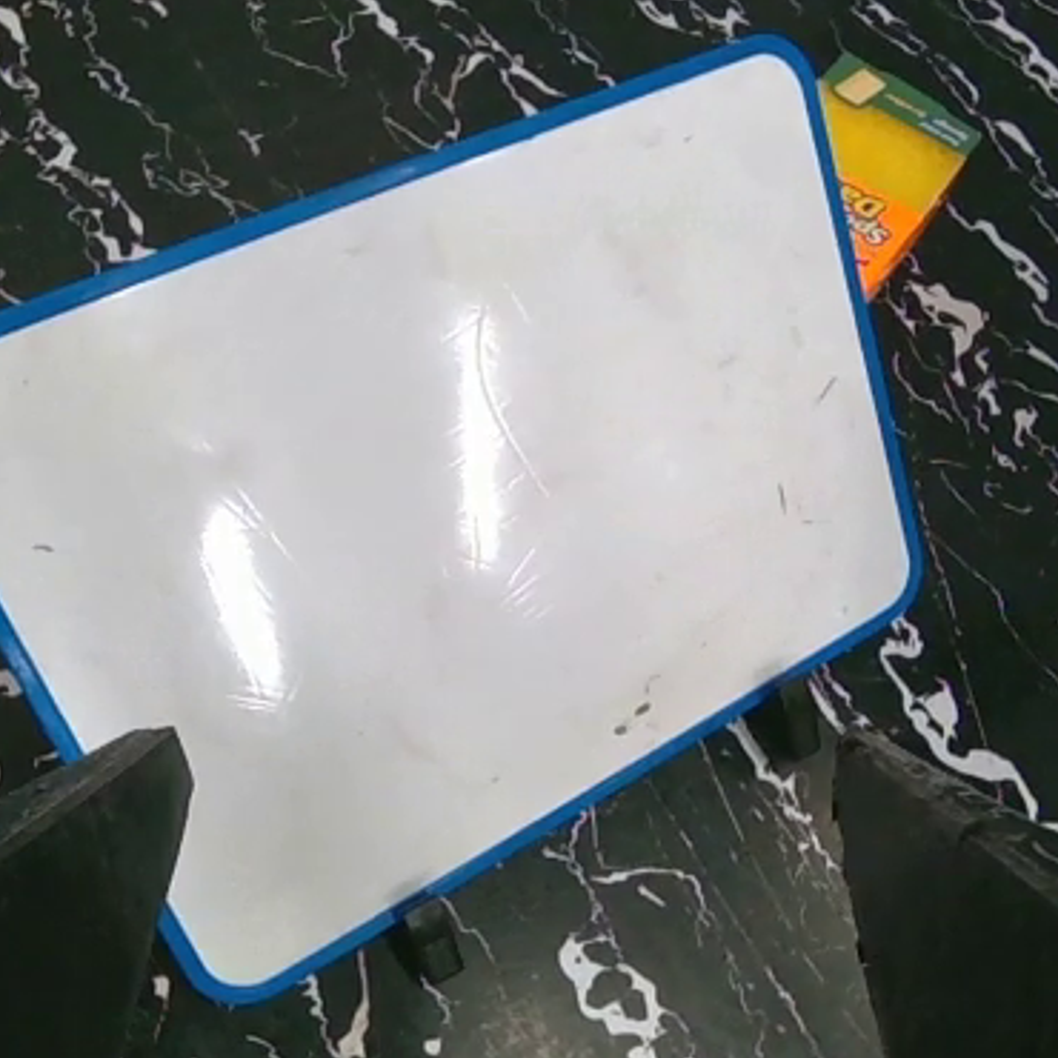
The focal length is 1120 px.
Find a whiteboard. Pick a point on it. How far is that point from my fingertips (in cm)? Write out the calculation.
Where the fingertips would meet: pixel (501, 756), depth ≈ 14.9 cm
Whiteboard: pixel (438, 487), depth ≈ 33.3 cm
Ahead = object depth − fingertip depth = 33.3 − 14.9 = 18.4 cm
Right of the fingertips ≈ -2.1 cm
Down from the fingertips ≈ -5.6 cm
Distance = √(ahead² + right² + down²) = √(18.4² + (-2.1)² + (-5.6)²) = 19.3 cm
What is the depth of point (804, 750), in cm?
42.3
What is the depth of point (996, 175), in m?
0.56
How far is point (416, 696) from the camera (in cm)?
34.4
